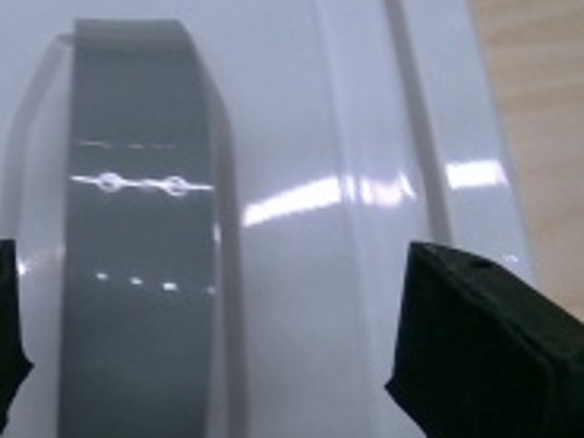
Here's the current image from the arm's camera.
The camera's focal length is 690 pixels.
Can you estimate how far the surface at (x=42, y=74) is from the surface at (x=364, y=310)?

Straight line: 10.0 cm.

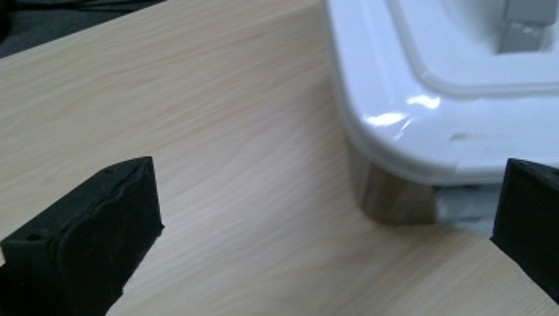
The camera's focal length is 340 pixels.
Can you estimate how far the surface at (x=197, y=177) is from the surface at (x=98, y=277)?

Straight line: 22.0 cm.

